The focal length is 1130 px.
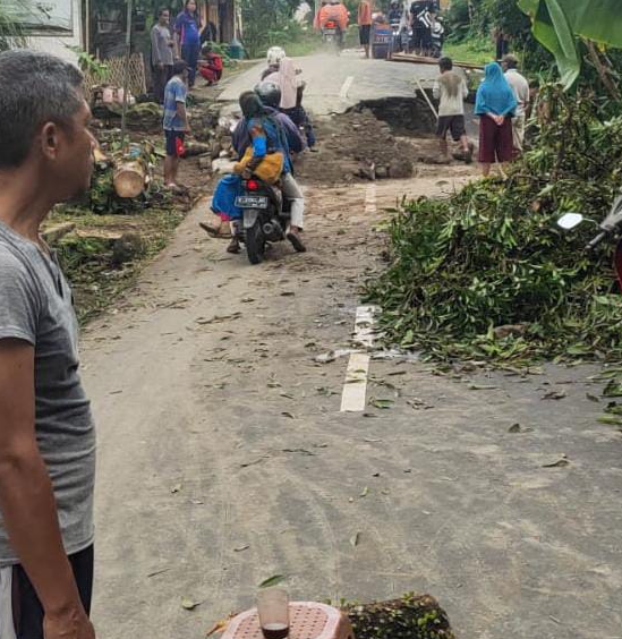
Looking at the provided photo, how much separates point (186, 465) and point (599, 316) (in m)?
3.71

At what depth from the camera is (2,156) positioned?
2.30 m

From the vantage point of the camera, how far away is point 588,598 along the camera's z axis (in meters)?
4.38

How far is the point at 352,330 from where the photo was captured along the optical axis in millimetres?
9410

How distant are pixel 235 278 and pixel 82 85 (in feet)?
31.4

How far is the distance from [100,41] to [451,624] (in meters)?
22.3

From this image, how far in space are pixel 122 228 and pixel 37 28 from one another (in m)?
4.00

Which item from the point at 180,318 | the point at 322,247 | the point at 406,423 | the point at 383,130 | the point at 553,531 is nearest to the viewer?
the point at 553,531

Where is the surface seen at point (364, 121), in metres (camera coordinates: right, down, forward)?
(1.07, -3.95, 22.80)

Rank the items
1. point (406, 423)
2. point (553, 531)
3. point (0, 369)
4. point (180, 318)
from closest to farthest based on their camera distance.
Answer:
point (0, 369) → point (553, 531) → point (406, 423) → point (180, 318)

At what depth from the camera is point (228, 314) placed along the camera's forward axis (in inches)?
406

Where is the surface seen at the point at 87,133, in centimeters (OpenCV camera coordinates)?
(-47, -39, 240)

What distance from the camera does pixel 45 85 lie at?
2307 millimetres

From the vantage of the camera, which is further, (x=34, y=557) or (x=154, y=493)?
(x=154, y=493)

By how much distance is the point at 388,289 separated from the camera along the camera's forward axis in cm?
1000

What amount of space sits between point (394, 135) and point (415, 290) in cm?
1422

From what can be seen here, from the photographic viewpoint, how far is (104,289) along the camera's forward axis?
12.0 metres

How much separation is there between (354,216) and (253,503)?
32.8ft

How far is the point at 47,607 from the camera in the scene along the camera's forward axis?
2217mm

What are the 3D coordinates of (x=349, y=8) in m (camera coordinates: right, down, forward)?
(1.64, -13.18, 48.47)

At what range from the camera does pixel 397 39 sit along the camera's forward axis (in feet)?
120

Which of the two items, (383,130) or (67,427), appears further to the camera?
(383,130)

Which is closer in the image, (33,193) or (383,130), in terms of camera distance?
(33,193)
